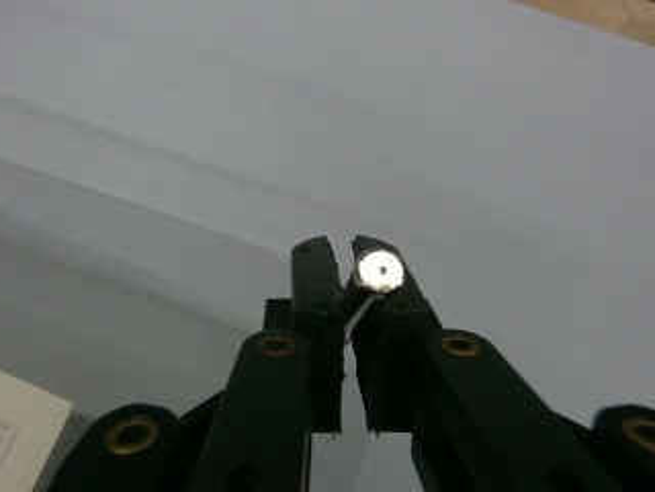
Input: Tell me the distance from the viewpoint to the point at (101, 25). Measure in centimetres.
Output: The estimated depth of the point at (101, 25) from the camera is 23 cm.
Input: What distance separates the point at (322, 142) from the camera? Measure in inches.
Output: The range from the camera to the point at (322, 142) is 9 in.
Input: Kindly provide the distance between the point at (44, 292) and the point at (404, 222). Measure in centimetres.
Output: The distance of the point at (44, 292) from the point at (404, 222) is about 16 cm.
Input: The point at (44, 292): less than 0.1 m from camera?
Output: no
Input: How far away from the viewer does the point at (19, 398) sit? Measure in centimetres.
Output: The distance from the camera to the point at (19, 398) is 16 cm.
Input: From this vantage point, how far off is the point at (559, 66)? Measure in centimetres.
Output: The point at (559, 66) appears at a camera distance of 25 cm.
